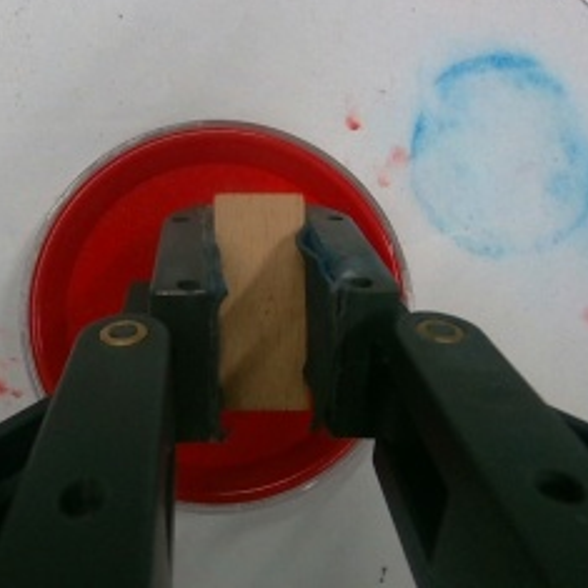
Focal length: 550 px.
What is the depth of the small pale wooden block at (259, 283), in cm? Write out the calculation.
Real size ≈ 3.9 cm
Opposite edges: (258, 195), (261, 408)
Size in the image = √((261 - 258)² + (408 - 195)²) = 213 px
Depth = focal length · real size / size in the image = 550 · 3.9 / 213 = 10.1 cm
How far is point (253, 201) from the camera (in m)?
0.098
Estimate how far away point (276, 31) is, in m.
0.129
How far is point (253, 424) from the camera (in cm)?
10.5
